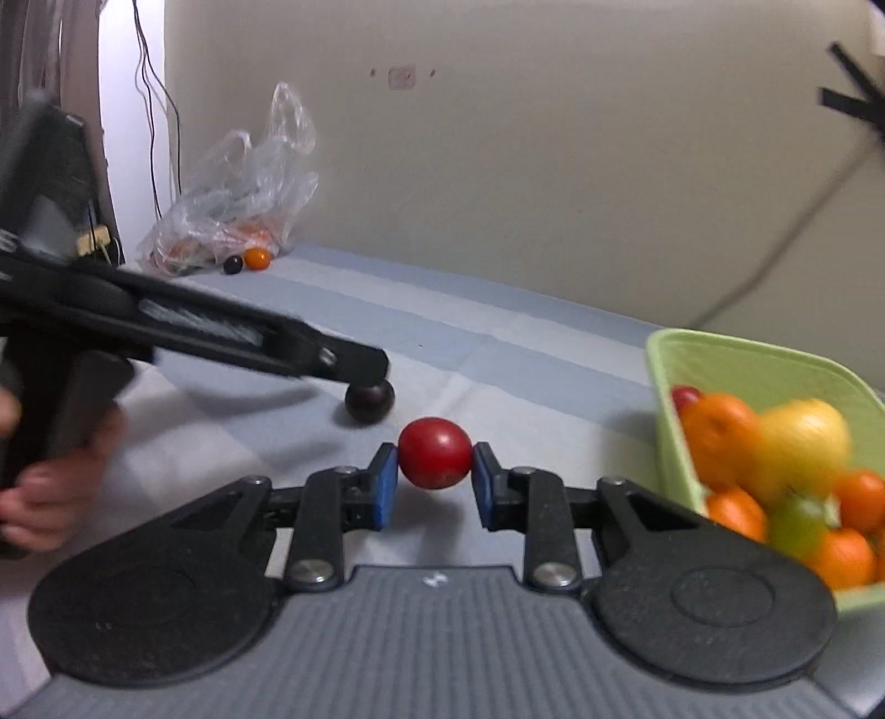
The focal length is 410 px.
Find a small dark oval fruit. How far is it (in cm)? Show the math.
Position in the image: (366, 405)
Endpoints: (345, 407), (394, 399)
Apparent size = sqrt((394 - 345)^2 + (407 - 399)^2) = 50 px
Actual size ≈ 2.8 cm
Distance = focal length * actual size / apparent size = 410 * 2.8 / 50 = 23.0 cm
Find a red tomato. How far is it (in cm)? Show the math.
Position in the image: (435, 448)
Endpoints: (435, 417), (435, 489)
Apparent size = 489 - 417 = 72 px
Actual size ≈ 2.4 cm
Distance = focal length * actual size / apparent size = 410 * 2.4 / 72 = 13.7 cm
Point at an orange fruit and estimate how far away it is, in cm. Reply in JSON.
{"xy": [720, 428], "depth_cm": 12.6}
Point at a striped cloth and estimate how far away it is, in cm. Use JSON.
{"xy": [542, 378], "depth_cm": 26.0}
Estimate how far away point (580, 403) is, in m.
0.235
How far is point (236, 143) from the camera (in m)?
0.421
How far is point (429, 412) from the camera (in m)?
0.228
